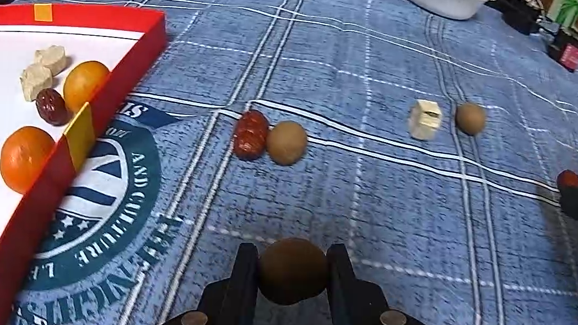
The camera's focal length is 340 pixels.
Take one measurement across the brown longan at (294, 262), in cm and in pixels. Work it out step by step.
Actual span ~ 2.3 cm
Edge pixels: (294, 237), (294, 304)
Span in the image = 304 - 237 = 67 px
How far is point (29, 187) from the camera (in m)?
0.12
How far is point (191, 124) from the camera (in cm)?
18.7
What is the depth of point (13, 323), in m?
0.10
